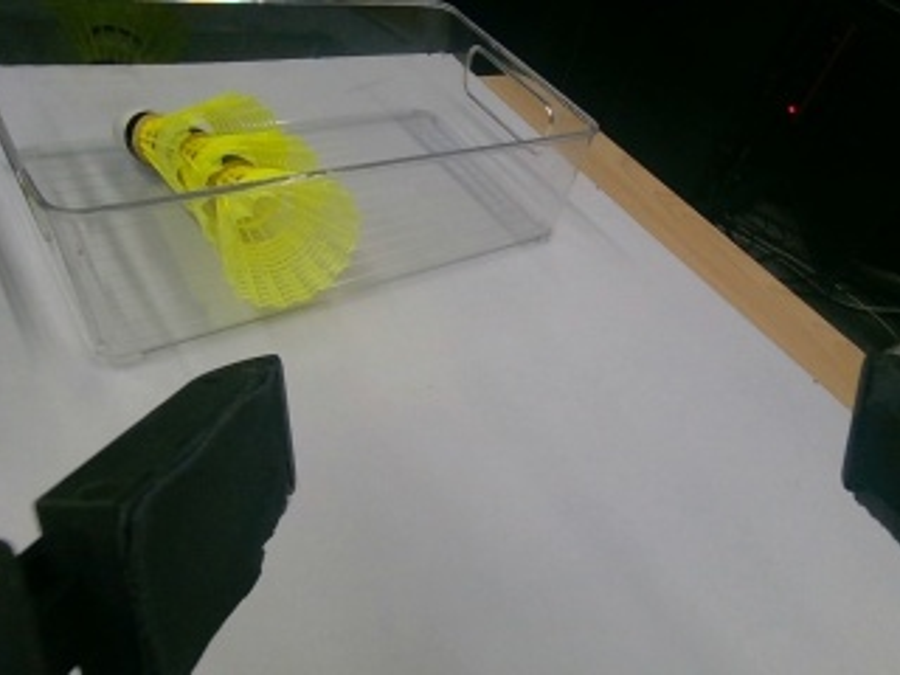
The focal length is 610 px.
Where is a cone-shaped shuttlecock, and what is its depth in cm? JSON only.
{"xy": [279, 226], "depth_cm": 24.5}
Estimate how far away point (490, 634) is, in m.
0.22
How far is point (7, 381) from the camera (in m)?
0.23
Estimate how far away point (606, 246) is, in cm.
40.0
